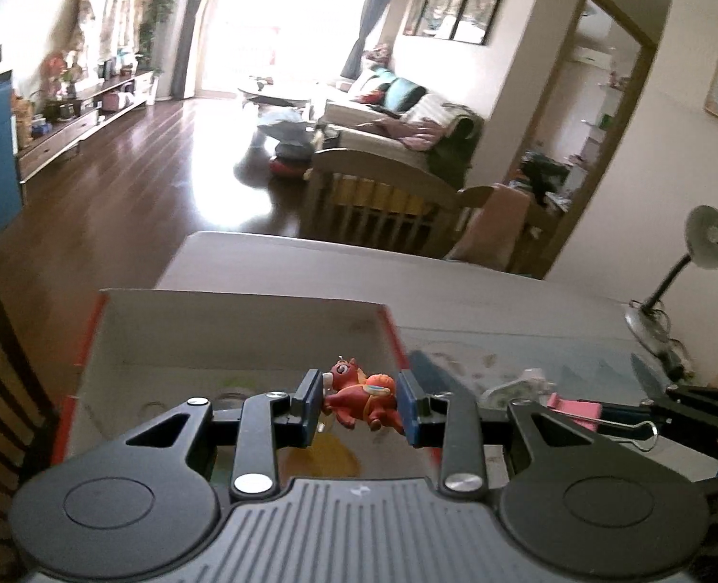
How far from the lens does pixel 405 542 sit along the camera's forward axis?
4.4 cm

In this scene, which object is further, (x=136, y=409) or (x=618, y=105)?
(x=618, y=105)

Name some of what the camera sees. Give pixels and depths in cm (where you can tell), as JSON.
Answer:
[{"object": "small red animal figurine", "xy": [361, 397], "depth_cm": 15.5}, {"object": "grey table", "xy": [507, 304], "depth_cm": 64.5}, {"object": "desk lamp", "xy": [698, 256]}, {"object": "open cardboard box", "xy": [239, 333], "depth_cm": 34.5}]

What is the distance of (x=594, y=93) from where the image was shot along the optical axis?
3.313 m

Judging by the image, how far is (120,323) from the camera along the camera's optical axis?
0.298 metres

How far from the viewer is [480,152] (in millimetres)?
2079

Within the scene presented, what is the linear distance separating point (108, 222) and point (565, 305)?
2.169m

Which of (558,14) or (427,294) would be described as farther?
(558,14)

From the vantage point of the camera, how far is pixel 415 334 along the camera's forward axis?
51.3 centimetres

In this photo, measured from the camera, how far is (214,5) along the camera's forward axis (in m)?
3.187

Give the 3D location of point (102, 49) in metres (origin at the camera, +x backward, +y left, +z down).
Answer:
(-2.063, 2.336, -2.203)

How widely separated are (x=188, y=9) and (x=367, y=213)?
3780 millimetres

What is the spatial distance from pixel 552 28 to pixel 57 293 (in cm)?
304.2

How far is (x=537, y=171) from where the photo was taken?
328.1 centimetres

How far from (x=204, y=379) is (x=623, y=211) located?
1.411 m

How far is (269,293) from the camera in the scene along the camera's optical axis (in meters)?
0.492

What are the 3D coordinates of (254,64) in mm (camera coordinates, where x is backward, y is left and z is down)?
(-3838, 1348, -2929)

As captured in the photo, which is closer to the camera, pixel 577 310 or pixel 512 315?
pixel 512 315
